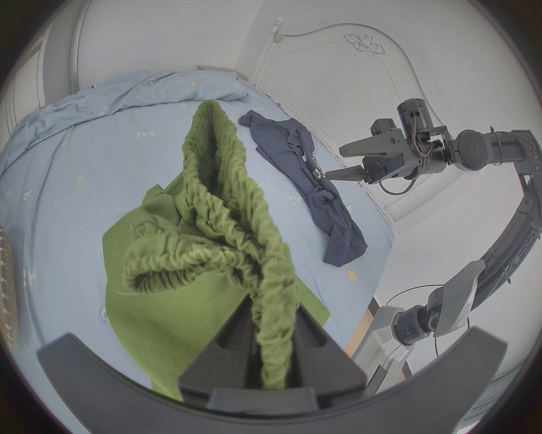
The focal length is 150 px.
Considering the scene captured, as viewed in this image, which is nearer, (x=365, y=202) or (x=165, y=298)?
(x=165, y=298)

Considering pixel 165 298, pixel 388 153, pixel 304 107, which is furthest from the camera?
pixel 304 107

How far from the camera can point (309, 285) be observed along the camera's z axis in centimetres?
26.5

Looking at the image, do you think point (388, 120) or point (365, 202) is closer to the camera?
point (388, 120)

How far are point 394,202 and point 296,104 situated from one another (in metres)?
0.762

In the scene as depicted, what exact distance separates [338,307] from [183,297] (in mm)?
288

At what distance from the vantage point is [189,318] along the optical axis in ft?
0.513

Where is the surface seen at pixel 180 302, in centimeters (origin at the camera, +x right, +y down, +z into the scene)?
(-12.3, 11.5, 16.2)

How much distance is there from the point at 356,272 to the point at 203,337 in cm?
35.8

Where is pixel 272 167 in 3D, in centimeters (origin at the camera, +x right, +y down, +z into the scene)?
(0.4, -14.5, 41.1)

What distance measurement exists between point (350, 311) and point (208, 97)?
87.9 centimetres

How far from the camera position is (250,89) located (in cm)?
76.4

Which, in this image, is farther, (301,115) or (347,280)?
(301,115)

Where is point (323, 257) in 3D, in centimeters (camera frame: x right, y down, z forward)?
(11.8, 9.0, 31.5)

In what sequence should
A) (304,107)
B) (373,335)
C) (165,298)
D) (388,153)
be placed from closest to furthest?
(388,153)
(165,298)
(373,335)
(304,107)

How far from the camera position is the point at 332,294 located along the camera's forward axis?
0.896 feet

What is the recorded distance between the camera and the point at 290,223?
32.7cm

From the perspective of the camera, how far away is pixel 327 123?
0.651 metres

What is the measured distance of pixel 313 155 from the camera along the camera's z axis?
54.5cm

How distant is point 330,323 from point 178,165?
18.20 inches

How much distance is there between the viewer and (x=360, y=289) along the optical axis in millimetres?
308

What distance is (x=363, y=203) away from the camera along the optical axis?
1.743 feet

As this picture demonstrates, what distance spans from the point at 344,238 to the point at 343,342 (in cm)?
22.8
